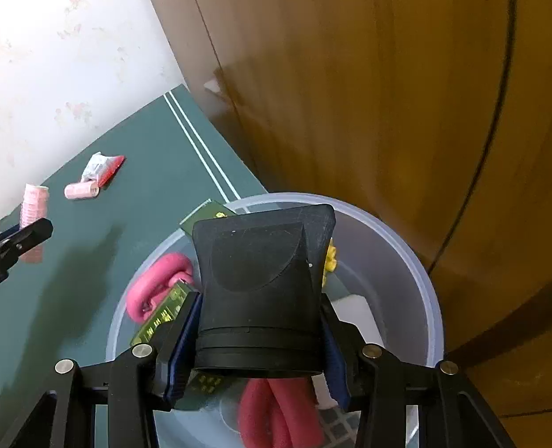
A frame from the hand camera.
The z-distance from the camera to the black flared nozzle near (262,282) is 92 millimeters.
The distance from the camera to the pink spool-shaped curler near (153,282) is 183 millimeters.
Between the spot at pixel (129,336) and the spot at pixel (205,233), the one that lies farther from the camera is the spot at pixel (129,336).
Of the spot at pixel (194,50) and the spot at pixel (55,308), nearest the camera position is the spot at pixel (55,308).
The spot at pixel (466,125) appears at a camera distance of 86 millimeters.
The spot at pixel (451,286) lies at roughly 148 millimeters from the camera.
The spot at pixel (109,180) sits 348 millimeters from the camera.
